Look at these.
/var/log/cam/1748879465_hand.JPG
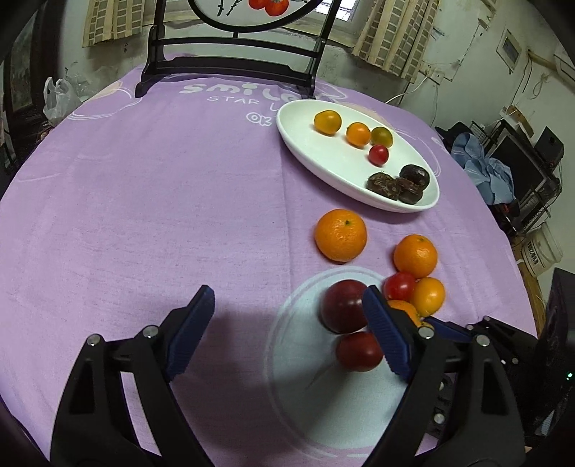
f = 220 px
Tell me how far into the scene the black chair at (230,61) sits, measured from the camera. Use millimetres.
345

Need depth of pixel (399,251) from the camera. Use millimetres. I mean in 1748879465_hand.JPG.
189

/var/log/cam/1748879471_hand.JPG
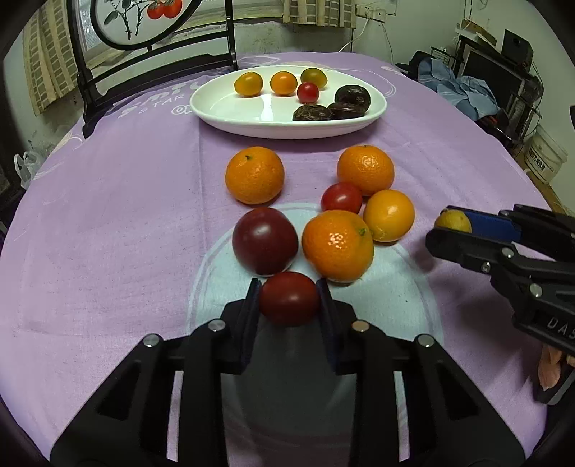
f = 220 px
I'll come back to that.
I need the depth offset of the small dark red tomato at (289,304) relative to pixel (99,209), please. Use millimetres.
-62

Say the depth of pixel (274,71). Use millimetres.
312

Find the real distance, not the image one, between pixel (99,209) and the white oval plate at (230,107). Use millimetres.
204

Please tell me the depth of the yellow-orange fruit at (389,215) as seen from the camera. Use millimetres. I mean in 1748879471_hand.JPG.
125

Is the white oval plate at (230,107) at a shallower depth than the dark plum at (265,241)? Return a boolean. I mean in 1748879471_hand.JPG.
False

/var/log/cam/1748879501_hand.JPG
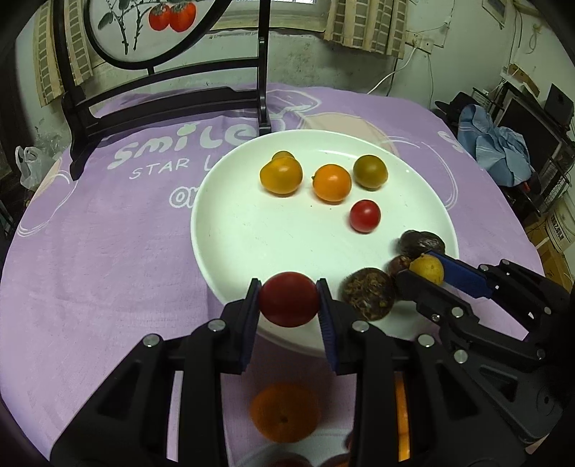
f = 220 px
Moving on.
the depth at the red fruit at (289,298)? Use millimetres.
99

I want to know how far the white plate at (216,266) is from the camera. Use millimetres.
153

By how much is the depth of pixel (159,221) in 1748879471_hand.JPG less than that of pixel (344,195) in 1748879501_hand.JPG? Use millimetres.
59

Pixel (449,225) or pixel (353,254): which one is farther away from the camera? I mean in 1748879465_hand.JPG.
pixel (449,225)

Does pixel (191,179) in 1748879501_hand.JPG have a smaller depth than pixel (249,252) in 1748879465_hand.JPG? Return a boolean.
False

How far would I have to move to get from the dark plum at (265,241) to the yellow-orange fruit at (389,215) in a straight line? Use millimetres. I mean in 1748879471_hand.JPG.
76

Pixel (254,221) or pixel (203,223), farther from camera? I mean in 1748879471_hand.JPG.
pixel (203,223)

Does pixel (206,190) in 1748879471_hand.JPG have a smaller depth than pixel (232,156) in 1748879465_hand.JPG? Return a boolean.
True

